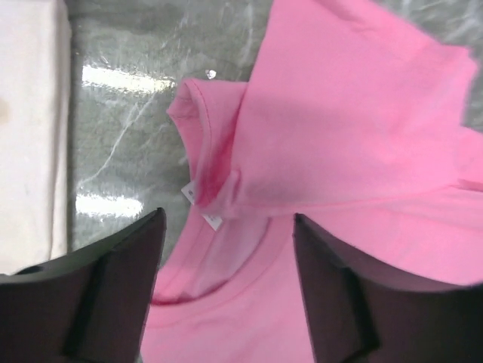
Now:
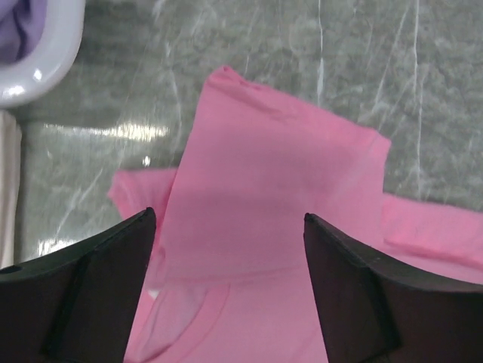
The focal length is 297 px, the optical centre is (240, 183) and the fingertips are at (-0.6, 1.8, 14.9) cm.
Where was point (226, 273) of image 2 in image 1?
[294, 202]
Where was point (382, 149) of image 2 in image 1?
[466, 74]
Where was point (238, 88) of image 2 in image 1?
out of view
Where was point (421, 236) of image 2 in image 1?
out of view
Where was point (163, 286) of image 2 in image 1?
[228, 215]
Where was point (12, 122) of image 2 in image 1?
[64, 10]
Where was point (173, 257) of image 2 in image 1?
[243, 180]
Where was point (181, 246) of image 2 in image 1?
[253, 167]
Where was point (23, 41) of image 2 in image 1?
out of view
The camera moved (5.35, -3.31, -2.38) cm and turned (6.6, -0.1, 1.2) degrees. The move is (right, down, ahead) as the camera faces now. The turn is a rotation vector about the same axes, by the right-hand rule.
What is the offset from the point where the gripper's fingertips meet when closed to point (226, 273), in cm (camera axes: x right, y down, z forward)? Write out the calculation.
Same point in image 1: (294, 202)
Lens distortion: small
Corrected for the turn = (294, 202) rotated by (-6.6, 0.1, -1.2) degrees = (296, 236)
Disparity in x = 296 − 226 = 70 px
Pixels from centre = 296 − 240 = 56 px
Depth = (focal length × move right − pixels from centre × move ahead) ÷ disparity = (297 × 5.35 − 56 × (-2.38)) ÷ 70 = (1588.95 − (-133.28)) ÷ 70 = 1722.23 ÷ 70 = 24.6 cm
Right of the camera = (x − centre x) × depth ÷ focal length = (226 − 240) × 24.6 ÷ 297 = -1.2 cm
Down from the camera = (y − centre y) × depth ÷ focal length = (273 − 183) × 24.6 ÷ 297 = 7.5 cm
Offset = (right, down, depth) − fingertips = (-1.2, 7.5, 24.6) − (-0.6, 1.8, 14.9) = (-0.6, 5.7, 9.7) cm
Would the fingertips close on that exact spot? no
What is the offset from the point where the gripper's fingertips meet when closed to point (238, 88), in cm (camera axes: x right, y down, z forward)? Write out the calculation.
Same point in image 1: out of view, so can't triangulate
Depth by eye ≈ 24.0 cm
Right of the camera = (x − centre x) × depth ÷ focal length = (238 − 240) × 24.0 ÷ 297 = -0.2 cm
Down from the camera = (y − centre y) × depth ÷ focal length = (88 − 183) × 24.0 ÷ 297 = -7.7 cm
Offset = (right, down, depth) − fingertips = (-0.2, -7.7, 24.0) − (-0.6, 1.8, 14.9) = (0.4, -9.5, 9.1) cm
Would the fingertips close on that exact spot? no
